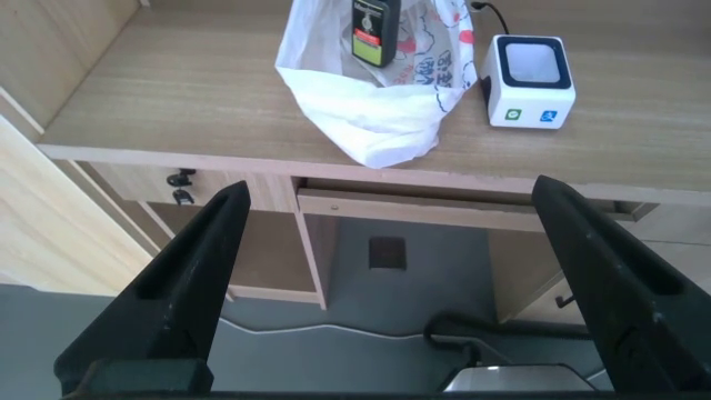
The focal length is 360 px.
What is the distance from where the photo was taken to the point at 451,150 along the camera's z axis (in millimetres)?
449

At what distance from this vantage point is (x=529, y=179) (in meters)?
0.43

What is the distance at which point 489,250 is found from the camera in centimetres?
111.0

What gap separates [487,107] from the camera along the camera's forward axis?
47.7cm

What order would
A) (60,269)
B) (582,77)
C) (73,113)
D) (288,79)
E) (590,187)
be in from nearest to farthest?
(288,79), (590,187), (73,113), (582,77), (60,269)

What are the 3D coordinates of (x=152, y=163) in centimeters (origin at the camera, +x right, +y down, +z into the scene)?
(-25.1, -5.3, 45.1)

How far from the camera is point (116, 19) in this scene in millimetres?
559

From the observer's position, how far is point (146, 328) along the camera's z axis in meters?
0.07

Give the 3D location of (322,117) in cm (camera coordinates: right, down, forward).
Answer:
(-3.6, -9.9, 40.4)

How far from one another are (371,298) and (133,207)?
65.0cm

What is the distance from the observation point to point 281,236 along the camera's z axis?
3.346ft

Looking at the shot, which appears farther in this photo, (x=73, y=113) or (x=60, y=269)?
(x=60, y=269)

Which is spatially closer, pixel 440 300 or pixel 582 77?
pixel 582 77

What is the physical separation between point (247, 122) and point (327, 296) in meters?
0.66

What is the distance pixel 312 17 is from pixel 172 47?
0.24 meters

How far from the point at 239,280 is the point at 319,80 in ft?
2.32

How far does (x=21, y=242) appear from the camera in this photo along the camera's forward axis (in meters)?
0.73

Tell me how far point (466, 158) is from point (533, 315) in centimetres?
64.4

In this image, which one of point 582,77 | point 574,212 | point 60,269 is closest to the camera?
point 574,212

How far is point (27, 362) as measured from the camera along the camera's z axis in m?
0.95

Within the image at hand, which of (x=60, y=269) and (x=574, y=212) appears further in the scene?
(x=60, y=269)

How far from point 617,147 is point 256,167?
45.7cm

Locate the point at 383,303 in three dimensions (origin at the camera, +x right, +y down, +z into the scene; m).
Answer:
(0.081, 0.274, 1.029)
